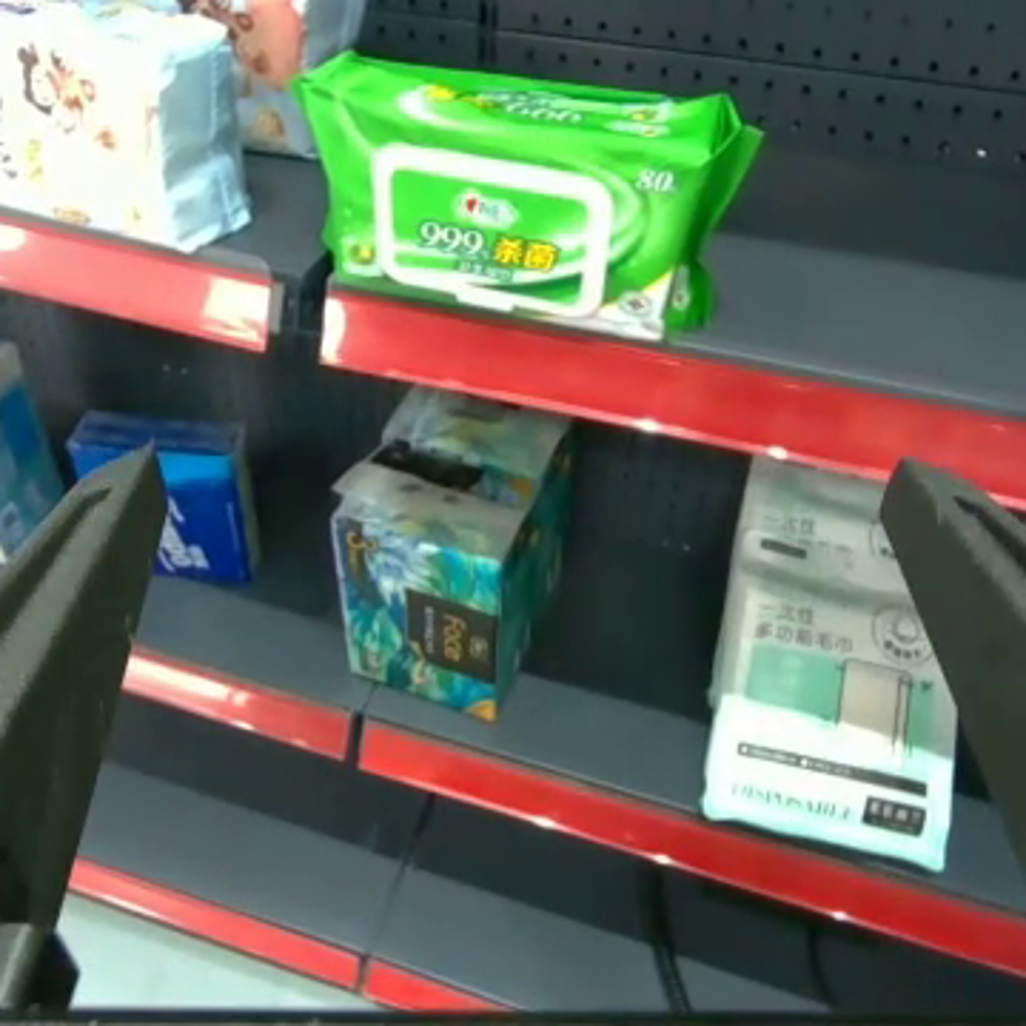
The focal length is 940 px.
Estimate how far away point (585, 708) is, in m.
0.768
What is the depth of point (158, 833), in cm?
100.8
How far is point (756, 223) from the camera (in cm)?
56.6
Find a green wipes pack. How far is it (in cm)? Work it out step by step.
Location: (528, 195)
Edge pixels: (329, 177), (717, 222)
Size in the image = √((717 - 329)² + (222 - 177)²) = 391 px
True size ≈ 18.3 cm
Depth = focal length × true size / size in the image = 940 × 18.3 / 391 = 44.0 cm
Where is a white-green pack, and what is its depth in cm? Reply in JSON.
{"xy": [833, 739], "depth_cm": 69.2}
